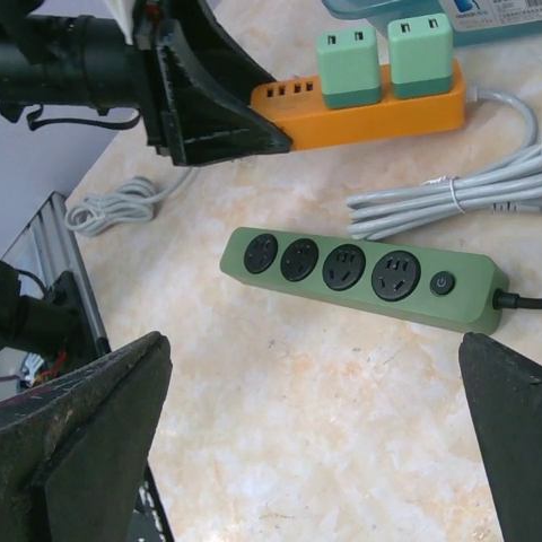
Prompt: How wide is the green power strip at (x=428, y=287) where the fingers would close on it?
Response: Roughly 4.9 centimeters

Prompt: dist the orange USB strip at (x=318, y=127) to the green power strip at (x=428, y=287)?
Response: Roughly 14.1 centimeters

